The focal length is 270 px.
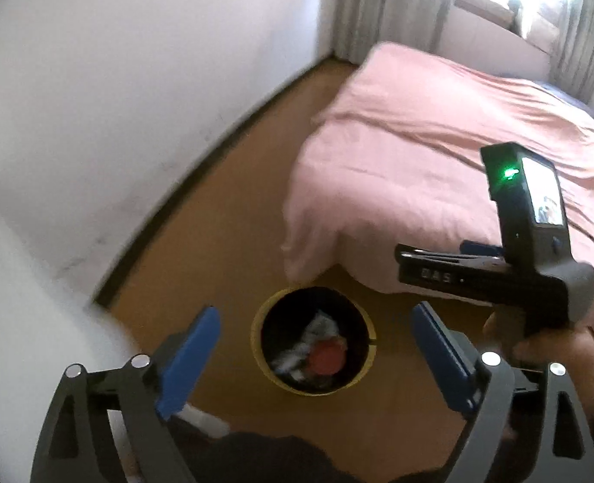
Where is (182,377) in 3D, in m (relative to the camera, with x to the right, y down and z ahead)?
(-0.039, 0.046, 0.076)

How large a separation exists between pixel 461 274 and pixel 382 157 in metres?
0.491

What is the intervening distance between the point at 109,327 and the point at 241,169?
86.2 centimetres

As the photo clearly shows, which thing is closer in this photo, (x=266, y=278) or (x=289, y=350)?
(x=289, y=350)

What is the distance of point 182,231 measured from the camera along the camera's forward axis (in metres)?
0.945

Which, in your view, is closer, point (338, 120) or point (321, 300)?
point (321, 300)

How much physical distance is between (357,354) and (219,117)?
1069 millimetres

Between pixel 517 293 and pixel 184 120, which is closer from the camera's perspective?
pixel 517 293

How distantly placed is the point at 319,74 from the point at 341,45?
539mm

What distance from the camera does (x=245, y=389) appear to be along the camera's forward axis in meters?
0.644

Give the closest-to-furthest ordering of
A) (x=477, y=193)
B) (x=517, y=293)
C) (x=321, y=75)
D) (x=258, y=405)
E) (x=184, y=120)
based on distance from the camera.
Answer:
(x=517, y=293)
(x=477, y=193)
(x=258, y=405)
(x=184, y=120)
(x=321, y=75)

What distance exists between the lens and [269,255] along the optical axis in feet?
2.961

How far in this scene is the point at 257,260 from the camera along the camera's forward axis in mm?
891

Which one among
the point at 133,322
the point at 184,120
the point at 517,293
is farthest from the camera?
the point at 184,120

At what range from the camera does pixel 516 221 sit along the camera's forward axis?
11.7cm

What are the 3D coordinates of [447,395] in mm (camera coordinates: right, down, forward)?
(51, 53, 69)

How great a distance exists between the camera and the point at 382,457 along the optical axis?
527 millimetres

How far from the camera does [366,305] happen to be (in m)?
0.806

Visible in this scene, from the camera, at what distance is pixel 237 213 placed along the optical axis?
3.305 ft

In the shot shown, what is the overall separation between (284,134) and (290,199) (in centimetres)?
95.5

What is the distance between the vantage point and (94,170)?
1.855ft

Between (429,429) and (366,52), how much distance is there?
2.846 m

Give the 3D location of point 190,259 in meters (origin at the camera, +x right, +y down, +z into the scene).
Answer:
(-0.373, 0.065, 0.877)
